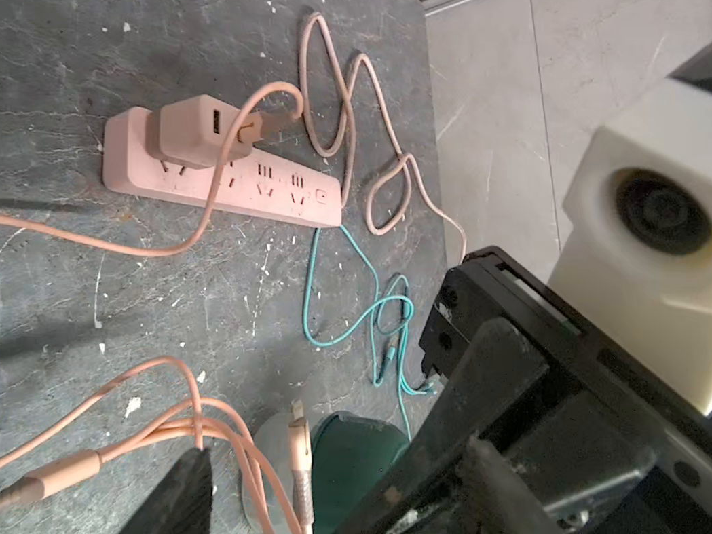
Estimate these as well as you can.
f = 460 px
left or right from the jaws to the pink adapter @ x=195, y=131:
left
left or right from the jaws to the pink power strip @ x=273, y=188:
left
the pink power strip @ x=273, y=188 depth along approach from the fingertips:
0.261 m
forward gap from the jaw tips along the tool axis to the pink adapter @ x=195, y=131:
0.168 m
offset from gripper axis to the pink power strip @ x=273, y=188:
left: 0.049 m, down: 0.052 m
